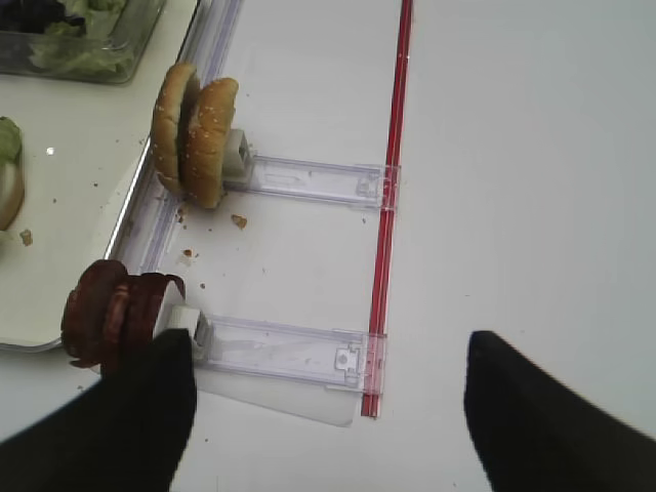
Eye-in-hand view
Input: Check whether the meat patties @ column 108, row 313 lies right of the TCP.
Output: No
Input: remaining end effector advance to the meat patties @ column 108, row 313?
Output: Roughly 14.1 cm
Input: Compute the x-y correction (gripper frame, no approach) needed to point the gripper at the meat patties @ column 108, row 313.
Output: Left: 12.1 cm; down: 6.9 cm
